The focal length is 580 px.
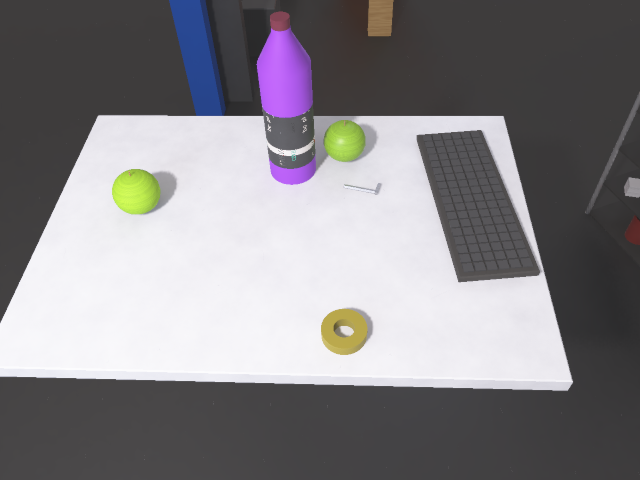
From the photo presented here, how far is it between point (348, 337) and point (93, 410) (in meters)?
1.075

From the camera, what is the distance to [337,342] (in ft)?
2.781

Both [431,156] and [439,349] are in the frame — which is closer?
[439,349]

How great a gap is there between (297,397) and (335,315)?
823mm

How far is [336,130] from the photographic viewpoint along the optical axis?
3.550ft

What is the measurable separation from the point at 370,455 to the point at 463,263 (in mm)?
783

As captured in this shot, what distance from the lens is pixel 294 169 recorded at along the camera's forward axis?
1065 millimetres

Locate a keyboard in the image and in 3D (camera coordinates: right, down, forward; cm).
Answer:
(475,208), at (27.1, -5.5, 101.5)

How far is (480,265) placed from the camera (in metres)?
0.934

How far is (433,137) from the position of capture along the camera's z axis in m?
1.143

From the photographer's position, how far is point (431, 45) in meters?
2.782

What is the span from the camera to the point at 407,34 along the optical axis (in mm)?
2853

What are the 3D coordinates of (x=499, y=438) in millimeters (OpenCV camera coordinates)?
(472, 522, 1535)

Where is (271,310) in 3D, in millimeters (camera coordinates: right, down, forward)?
(-76, 110, 911)

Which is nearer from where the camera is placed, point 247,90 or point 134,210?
point 134,210

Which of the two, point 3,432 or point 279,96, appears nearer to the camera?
point 279,96

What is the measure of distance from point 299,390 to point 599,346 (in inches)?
34.76

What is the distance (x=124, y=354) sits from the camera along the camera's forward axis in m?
0.868
